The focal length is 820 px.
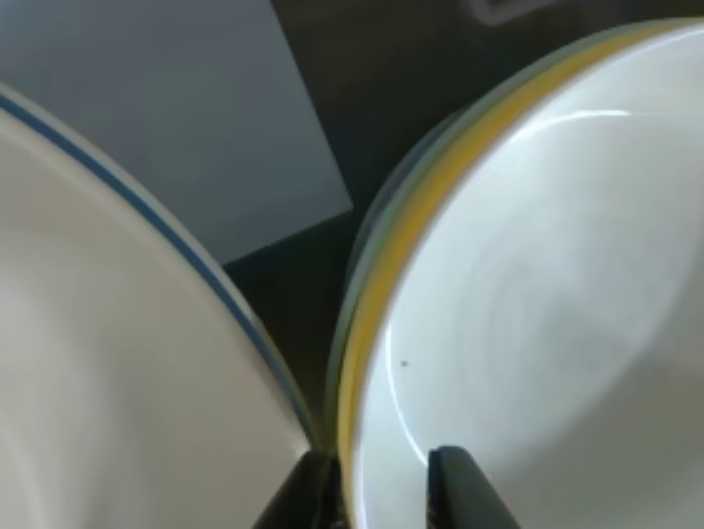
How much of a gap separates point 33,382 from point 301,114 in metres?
0.071

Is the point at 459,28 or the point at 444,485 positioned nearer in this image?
the point at 444,485

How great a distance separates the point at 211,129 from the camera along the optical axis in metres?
0.163

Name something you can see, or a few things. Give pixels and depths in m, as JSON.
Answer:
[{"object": "round white bowl", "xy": [690, 302], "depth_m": 0.163}]

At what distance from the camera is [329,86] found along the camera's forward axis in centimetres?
16.6

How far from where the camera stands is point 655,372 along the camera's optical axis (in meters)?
0.168

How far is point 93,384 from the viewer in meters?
0.139

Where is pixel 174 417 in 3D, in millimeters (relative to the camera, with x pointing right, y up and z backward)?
(-29, -24, -136)

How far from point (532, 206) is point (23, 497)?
107 mm

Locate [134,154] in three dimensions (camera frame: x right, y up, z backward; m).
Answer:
(-0.043, 0.022, -0.161)

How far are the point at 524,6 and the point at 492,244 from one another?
0.179ft

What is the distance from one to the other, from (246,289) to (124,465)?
4.4 cm

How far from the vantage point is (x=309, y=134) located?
16.7cm

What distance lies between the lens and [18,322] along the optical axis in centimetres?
13.5

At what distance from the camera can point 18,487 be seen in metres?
0.151

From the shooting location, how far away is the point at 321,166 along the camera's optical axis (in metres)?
0.169

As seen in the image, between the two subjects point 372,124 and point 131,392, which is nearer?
point 131,392

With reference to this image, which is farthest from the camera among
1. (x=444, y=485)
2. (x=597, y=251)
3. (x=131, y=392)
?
(x=597, y=251)
